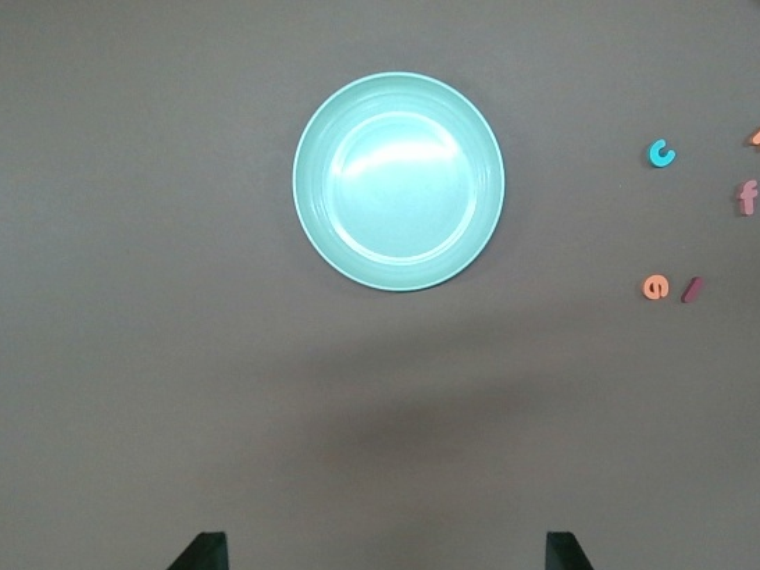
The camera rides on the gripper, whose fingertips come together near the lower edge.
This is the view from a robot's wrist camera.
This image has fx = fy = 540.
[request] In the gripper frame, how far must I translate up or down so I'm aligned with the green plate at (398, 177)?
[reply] 187 millimetres up
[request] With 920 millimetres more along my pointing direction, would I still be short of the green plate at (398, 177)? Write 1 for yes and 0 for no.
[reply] 0
